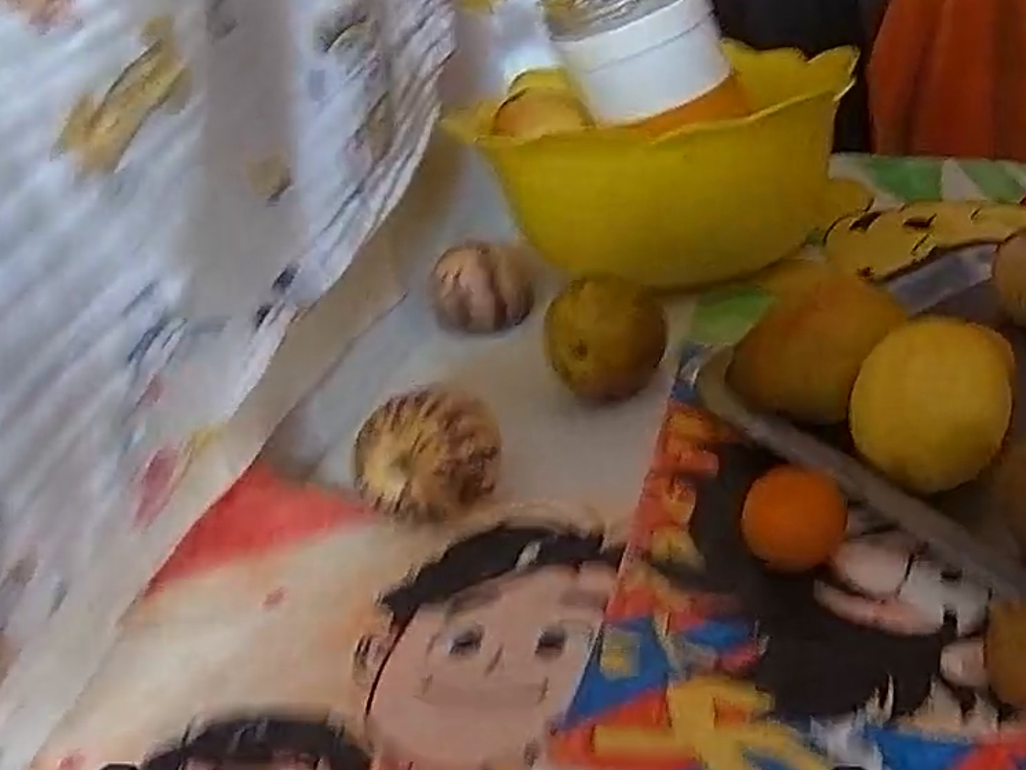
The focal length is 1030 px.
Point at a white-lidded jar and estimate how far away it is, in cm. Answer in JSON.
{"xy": [639, 39], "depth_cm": 43.8}
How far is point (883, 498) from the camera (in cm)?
31.4
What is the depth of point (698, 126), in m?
0.42
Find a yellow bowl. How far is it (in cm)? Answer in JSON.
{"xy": [708, 202], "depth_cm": 45.1}
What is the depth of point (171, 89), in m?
0.27
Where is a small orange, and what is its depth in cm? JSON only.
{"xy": [792, 512], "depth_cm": 30.4}
